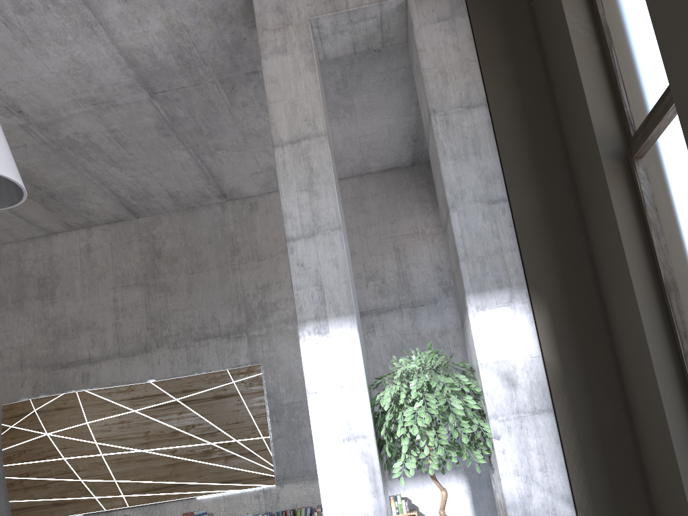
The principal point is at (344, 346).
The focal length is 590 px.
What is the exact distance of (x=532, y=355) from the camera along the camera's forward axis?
3.80m

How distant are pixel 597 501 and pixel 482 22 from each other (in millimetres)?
3385

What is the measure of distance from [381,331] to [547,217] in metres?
3.64

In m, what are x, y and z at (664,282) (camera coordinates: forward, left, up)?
(3.23, -1.75, 0.35)

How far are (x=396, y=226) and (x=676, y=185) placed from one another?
4.75 metres

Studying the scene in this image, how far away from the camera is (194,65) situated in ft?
17.3

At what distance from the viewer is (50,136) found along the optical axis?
5980 mm

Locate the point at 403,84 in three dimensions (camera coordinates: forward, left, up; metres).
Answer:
(6.01, -0.61, 2.67)

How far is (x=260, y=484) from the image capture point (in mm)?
7216

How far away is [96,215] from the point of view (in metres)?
7.80

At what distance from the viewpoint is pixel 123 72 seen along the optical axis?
523cm

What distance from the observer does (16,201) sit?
3025mm

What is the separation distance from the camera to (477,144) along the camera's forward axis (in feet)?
13.4

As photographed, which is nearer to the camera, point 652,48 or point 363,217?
point 652,48

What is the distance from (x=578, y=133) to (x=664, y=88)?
29.1 inches

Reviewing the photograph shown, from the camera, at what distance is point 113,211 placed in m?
7.75

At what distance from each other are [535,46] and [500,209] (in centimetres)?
124

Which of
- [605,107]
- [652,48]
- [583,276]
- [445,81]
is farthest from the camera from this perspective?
[445,81]

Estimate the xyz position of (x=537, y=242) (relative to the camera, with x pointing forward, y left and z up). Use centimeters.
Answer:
(392, -129, 69)

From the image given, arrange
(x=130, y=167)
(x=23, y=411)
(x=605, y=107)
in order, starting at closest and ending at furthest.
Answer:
1. (x=605, y=107)
2. (x=130, y=167)
3. (x=23, y=411)

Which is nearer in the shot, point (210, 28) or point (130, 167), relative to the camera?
point (210, 28)

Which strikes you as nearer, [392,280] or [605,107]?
[605,107]

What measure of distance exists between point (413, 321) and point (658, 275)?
13.7 feet
